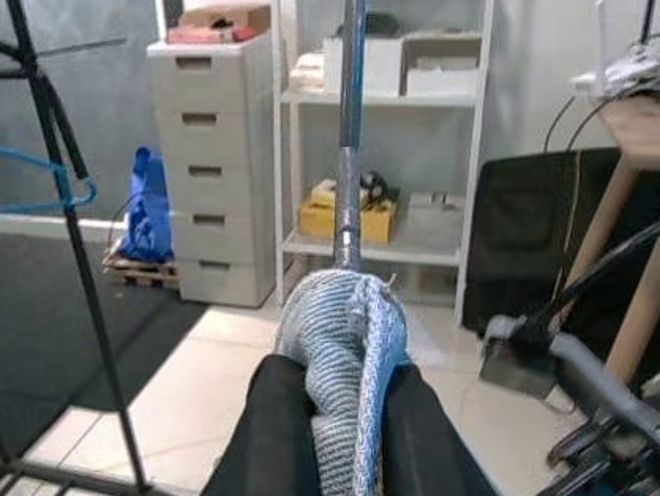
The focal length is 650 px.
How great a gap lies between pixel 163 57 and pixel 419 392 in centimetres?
158.7

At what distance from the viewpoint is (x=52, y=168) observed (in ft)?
2.720

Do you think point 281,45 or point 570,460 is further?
point 281,45

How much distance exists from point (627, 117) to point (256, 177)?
2.951 feet

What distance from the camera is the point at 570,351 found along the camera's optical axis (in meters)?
0.390

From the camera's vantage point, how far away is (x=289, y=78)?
169.5 centimetres

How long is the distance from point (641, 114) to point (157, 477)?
1.078m

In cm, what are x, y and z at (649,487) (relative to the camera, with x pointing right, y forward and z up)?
(17.2, 34.8, -12.9)

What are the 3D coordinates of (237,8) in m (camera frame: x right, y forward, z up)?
(-0.240, 1.672, 0.613)

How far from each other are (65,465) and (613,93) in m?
1.242

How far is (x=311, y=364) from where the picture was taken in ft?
0.284

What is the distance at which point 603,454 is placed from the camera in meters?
0.359

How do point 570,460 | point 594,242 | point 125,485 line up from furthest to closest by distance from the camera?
point 594,242 > point 125,485 > point 570,460

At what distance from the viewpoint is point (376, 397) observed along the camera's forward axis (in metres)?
0.077

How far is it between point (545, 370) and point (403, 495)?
0.348 metres

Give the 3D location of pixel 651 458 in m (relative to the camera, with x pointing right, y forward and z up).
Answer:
(0.174, 0.352, -0.115)

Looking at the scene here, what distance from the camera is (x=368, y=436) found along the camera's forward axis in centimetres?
7.3

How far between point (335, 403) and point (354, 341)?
0.034 ft

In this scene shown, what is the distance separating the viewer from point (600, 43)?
3.865 feet

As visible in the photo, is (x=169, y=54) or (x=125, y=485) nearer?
(x=125, y=485)

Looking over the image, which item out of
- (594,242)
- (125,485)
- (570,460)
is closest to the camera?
(570,460)

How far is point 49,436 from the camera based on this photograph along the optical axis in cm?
127.6

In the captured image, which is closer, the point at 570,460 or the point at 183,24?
the point at 570,460
